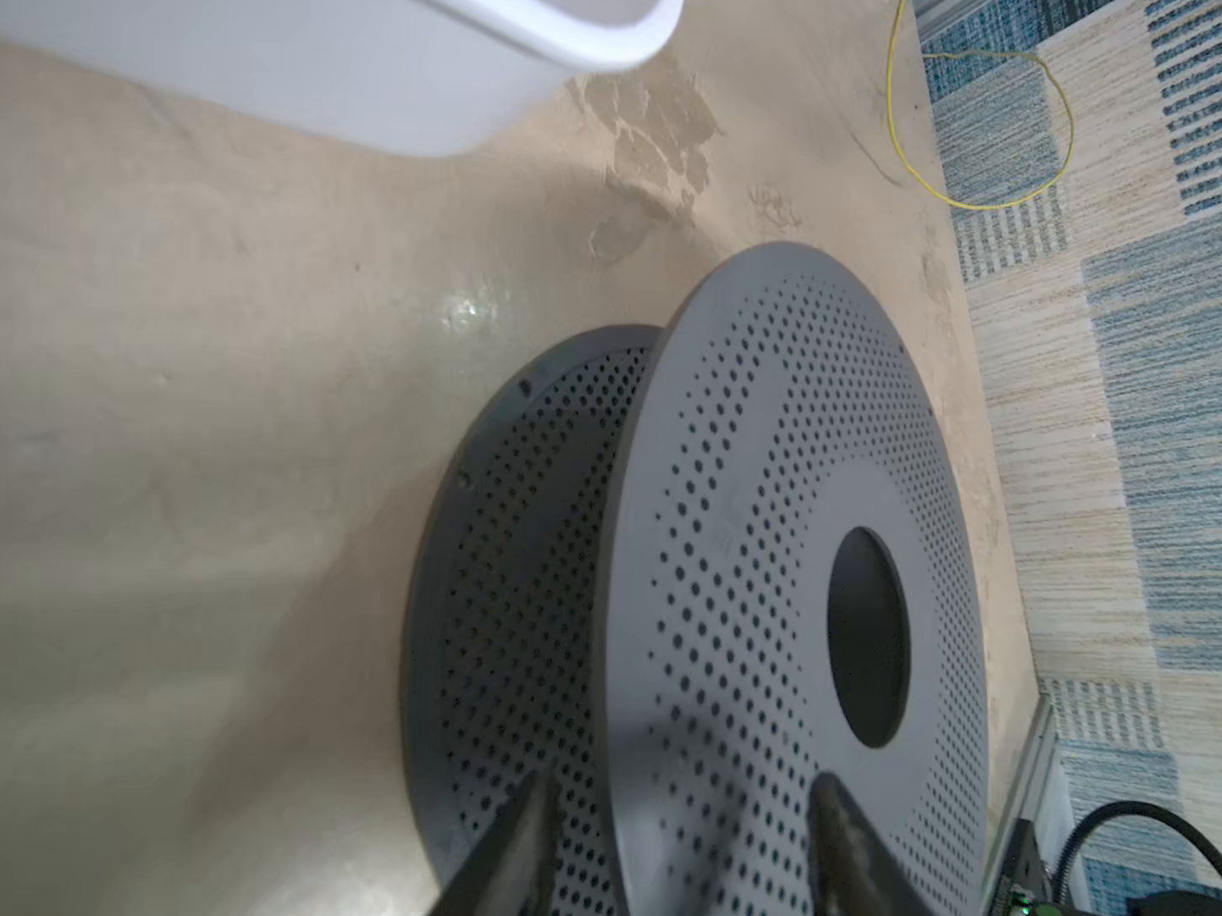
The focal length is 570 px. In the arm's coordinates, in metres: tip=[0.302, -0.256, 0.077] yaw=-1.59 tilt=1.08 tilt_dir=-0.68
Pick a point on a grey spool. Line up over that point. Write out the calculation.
Grey spool: pixel (781, 475)
Spot straight below the gripper: (679, 810)
Gap right in the picture: about 0.026 m
Gap up in the picture: about 0.060 m
Picture right, in the arm's axes = (cos(yaw), sin(yaw)) = (cos(-1.59), sin(-1.59)) = (-0.019, -1.000)
Picture up, in the arm's axes = (-sin(yaw), cos(yaw)) = (1.000, -0.019)
Move = gap right * picture right + gap up * picture up = 0.026 * (-0.019, -1.000) + 0.060 * (1.000, -0.019) = (0.060, -0.027) m
Goal = tip + move = (0.302, -0.256) + (0.060, -0.027) = (0.362, -0.283) m
Length of the move = sqrt(0.060^2 + (-0.027)^2) = 0.066 m
Already lined up (within 0.02 m)? 0.066 >= 0.02, so no
